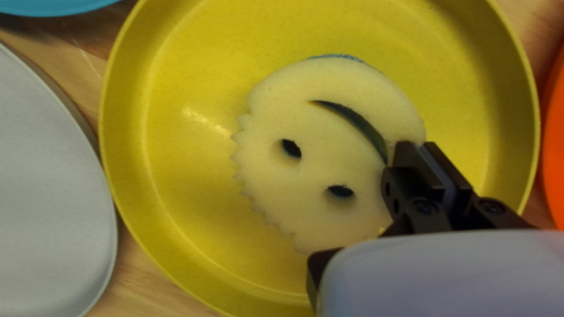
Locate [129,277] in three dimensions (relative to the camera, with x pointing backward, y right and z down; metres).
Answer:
(-0.259, -0.121, 0.094)

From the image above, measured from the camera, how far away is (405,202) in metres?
0.12

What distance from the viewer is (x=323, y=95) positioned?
0.496 feet

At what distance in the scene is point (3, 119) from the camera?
220 millimetres

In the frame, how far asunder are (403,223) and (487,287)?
0.04 m

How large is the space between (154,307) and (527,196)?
277 mm

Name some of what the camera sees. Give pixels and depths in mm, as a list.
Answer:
- round cream foam sponge [320,142]: 162 mm

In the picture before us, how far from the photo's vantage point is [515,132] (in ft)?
0.61

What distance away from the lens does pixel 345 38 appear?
0.621 feet

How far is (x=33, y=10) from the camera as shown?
0.18m

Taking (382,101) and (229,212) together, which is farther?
(229,212)

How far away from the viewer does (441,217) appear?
10.5 cm

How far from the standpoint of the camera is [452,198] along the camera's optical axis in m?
0.12

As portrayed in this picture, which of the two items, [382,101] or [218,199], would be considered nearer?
[382,101]

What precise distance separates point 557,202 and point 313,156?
5.93 inches

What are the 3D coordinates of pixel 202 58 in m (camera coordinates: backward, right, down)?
(-0.199, -0.047, -0.060)

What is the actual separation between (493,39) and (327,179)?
0.11m
